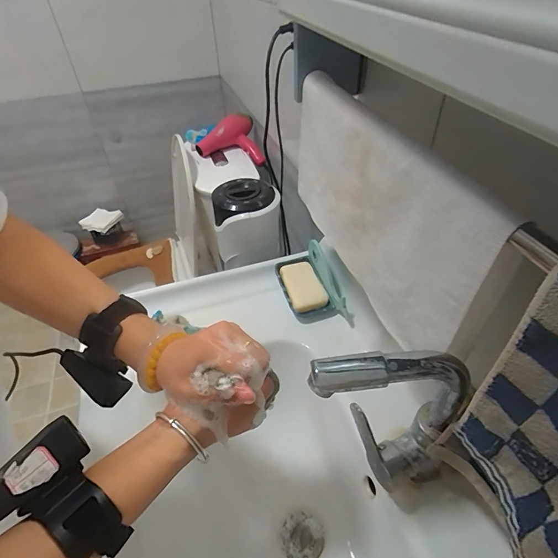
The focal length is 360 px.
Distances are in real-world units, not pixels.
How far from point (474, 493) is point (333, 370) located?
0.28 meters

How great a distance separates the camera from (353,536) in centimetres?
48.4

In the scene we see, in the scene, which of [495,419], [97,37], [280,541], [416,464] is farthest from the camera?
[97,37]

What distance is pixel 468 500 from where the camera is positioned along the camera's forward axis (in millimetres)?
402

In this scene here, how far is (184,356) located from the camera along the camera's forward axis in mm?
293

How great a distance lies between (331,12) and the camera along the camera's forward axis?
306 millimetres

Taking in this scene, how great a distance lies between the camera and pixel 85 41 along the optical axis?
1.57 m

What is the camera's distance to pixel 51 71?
1.35 meters

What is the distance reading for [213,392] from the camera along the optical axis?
0.28 m

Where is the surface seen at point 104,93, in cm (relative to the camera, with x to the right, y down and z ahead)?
(-73.0, -77.7, 150.7)

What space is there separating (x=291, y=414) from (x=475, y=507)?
28.0 cm

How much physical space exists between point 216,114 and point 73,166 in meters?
0.68

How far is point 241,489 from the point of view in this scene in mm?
522

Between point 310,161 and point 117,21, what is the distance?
1.55 metres

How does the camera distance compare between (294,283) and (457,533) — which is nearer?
(457,533)

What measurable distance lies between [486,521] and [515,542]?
0.16 meters

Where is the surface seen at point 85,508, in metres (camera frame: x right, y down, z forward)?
(-0.132, 0.157, 0.246)

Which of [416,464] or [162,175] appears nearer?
[416,464]

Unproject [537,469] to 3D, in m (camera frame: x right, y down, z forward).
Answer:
(0.181, 0.134, 0.252)

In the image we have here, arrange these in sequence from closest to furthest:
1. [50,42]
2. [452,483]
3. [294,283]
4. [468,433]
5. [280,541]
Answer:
[468,433]
[452,483]
[280,541]
[294,283]
[50,42]

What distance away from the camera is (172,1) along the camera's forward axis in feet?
4.72

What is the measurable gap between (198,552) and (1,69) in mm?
1644

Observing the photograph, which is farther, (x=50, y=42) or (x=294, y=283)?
(x=50, y=42)
